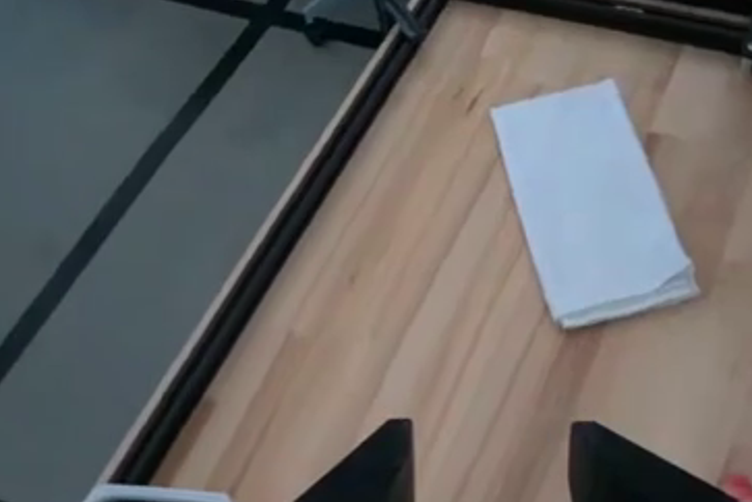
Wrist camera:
Operator: What gripper opening do I need for the white cloth?
[A] 0.03 meters
[B] 0.06 meters
[C] 0.12 meters
[D] 0.22 meters
Robot: C
Operator: How much distance separates the camera from the white cloth?
[A] 0.12 meters
[B] 0.25 meters
[C] 0.53 meters
[D] 0.06 meters
Robot: C
